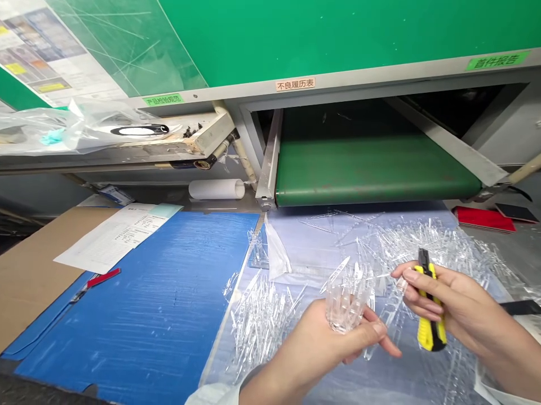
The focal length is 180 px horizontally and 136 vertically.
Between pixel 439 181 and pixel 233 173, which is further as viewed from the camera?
pixel 233 173

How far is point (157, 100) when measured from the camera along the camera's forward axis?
0.39 metres

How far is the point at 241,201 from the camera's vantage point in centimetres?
60.8

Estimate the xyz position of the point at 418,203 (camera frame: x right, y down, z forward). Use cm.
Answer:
(41.2, 0.2, 46.7)

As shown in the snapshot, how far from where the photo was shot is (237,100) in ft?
1.41

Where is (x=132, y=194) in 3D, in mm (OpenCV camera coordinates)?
(-575, -43, 783)

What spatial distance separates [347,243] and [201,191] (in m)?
0.49

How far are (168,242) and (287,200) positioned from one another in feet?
1.30

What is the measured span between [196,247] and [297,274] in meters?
0.29

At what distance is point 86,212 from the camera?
2.428 feet

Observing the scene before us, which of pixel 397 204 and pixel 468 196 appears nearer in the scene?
pixel 468 196

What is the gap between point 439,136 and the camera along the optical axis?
43.3 centimetres

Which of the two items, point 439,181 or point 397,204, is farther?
point 397,204

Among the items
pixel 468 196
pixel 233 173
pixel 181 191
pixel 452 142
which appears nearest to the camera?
pixel 468 196

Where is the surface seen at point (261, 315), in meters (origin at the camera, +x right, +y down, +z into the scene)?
(-0.015, 0.280, 0.329)

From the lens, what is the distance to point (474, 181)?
348mm

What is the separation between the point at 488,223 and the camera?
397 mm

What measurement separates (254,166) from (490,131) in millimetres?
589

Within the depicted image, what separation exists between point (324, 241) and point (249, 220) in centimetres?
23.5

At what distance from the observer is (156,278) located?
0.46 meters

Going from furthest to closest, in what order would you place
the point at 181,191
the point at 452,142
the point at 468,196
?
the point at 181,191 → the point at 452,142 → the point at 468,196

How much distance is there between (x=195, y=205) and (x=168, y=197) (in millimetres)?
186

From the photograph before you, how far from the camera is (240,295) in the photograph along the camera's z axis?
0.38 m
